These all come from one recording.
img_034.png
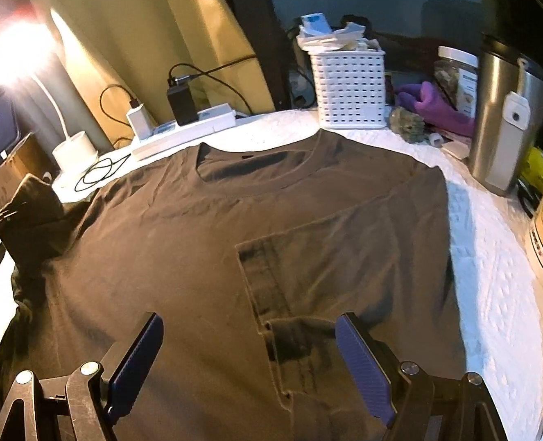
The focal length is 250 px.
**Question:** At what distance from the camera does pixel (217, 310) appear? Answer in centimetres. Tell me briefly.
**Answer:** Depth: 16.6 centimeters.

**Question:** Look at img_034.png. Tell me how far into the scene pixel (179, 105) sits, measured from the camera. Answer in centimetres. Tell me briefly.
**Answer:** Estimated at 35.9 centimeters.

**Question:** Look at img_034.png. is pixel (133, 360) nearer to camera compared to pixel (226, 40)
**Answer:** Yes.

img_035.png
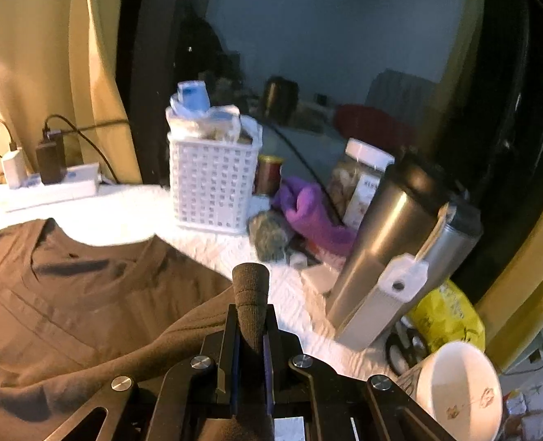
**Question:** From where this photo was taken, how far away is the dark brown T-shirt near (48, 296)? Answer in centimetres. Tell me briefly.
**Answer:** Roughly 16.4 centimeters from the viewpoint.

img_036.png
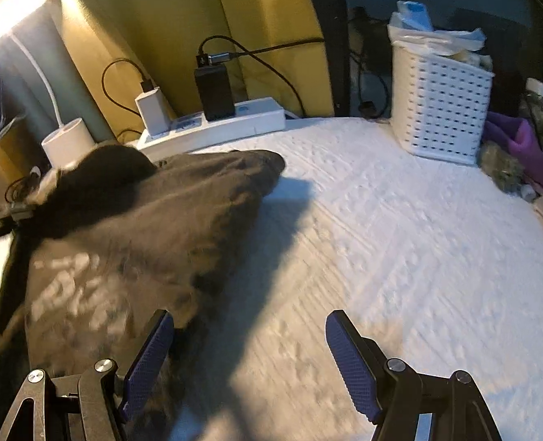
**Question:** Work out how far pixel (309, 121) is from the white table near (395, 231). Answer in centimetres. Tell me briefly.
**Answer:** About 20.4 centimeters, straight-line.

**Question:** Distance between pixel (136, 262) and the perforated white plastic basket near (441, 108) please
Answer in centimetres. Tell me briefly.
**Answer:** ~29.8 centimeters

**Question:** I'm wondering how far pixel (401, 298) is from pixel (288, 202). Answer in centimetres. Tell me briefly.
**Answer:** Somewhere around 11.3 centimeters.

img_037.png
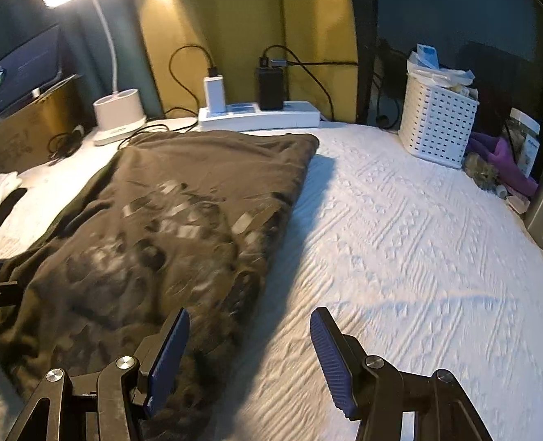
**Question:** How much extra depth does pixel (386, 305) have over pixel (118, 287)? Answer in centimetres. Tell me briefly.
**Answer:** Around 2.1 centimeters, I think.

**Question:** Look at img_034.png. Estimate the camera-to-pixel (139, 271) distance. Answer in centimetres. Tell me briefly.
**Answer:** 20.3 centimeters.

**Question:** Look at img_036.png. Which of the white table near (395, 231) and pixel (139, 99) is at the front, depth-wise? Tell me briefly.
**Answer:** The white table near (395, 231) is nearer.

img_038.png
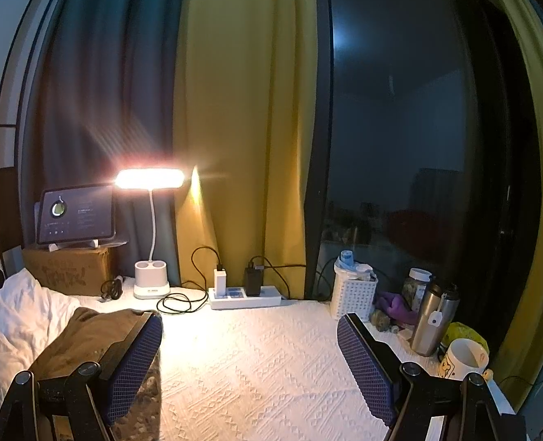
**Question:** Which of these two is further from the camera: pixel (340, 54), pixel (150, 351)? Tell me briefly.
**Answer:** Pixel (340, 54), by depth.

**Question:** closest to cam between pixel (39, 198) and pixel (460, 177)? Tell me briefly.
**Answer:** Pixel (39, 198) is closest.

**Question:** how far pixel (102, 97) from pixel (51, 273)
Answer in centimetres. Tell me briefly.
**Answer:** Somewhere around 49.8 centimeters.

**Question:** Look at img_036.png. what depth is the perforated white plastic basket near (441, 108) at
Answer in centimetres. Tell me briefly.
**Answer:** Looks like 19.3 centimeters.

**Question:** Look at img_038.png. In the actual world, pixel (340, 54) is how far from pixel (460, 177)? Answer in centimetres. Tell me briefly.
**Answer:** roughly 62.6 centimeters

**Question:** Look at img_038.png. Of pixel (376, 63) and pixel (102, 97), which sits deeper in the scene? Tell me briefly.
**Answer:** The more distant is pixel (376, 63).

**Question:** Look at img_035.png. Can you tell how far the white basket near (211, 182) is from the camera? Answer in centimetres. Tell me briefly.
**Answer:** It's 26.5 centimeters away.

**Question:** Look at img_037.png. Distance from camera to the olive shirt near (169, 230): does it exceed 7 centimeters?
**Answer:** Yes.

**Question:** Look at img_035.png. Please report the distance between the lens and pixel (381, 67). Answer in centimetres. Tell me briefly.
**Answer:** Depth: 44.7 centimeters.

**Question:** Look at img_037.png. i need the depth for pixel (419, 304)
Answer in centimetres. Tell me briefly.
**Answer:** It's roughly 15.3 centimeters from the lens.

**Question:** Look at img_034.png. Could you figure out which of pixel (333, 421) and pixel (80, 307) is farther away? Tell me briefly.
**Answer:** Pixel (80, 307) is the farther one.

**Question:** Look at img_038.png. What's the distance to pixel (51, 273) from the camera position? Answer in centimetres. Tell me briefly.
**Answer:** Close to 47.2 centimeters.

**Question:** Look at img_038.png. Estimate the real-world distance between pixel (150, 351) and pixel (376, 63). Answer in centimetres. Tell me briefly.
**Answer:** Roughly 87.7 centimeters.

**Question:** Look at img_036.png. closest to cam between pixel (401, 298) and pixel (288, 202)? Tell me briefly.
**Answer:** It looks like pixel (401, 298) is nearer.

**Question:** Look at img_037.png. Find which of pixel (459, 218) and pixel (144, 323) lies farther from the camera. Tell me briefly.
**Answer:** Pixel (459, 218) is deeper.

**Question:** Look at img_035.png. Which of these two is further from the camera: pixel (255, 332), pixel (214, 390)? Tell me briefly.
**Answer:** Pixel (255, 332) is further.

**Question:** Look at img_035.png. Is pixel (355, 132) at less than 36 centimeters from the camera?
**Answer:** No.

